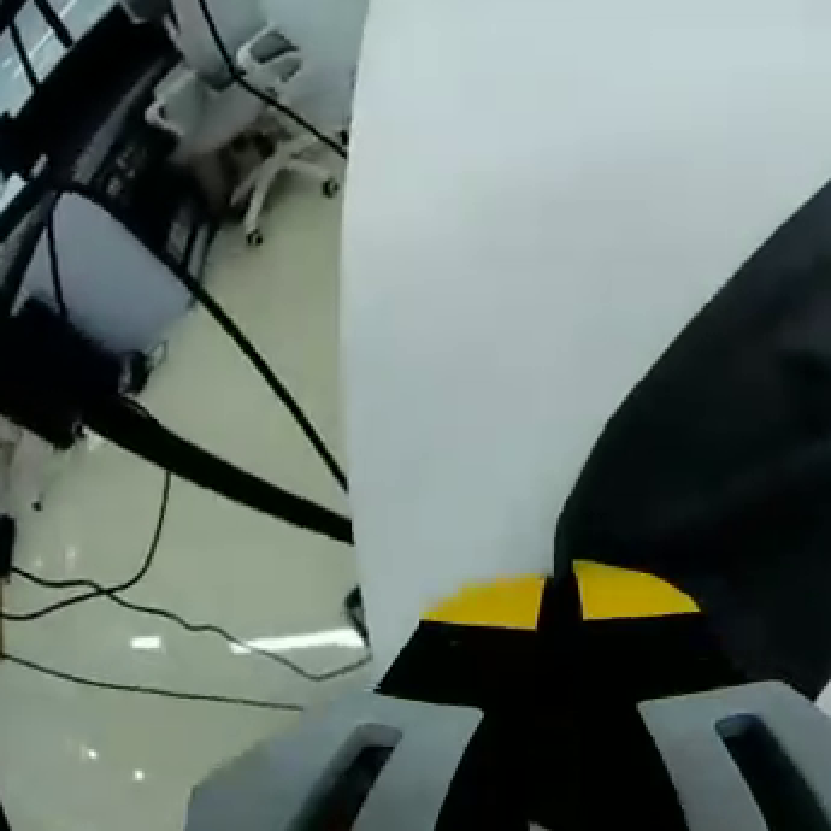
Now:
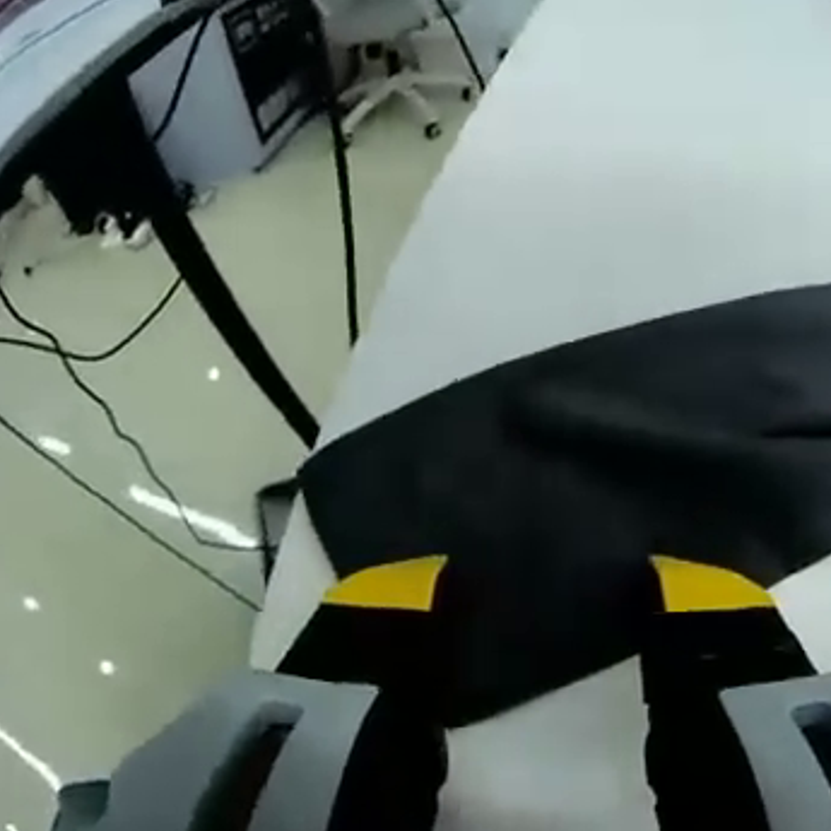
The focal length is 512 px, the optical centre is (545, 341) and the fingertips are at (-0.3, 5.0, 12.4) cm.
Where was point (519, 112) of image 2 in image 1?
[396, 158]
